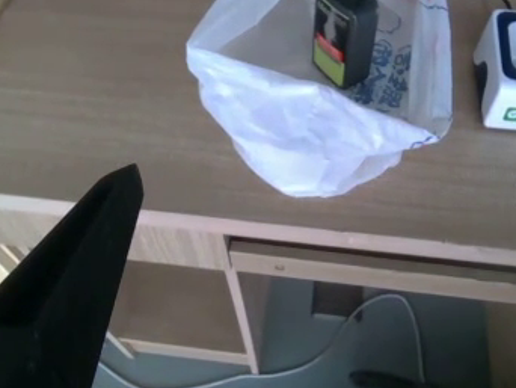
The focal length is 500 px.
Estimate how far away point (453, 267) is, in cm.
50.0
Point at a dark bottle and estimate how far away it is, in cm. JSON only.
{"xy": [346, 14], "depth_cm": 44.6}
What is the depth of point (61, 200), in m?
0.439
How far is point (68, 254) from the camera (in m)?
0.095
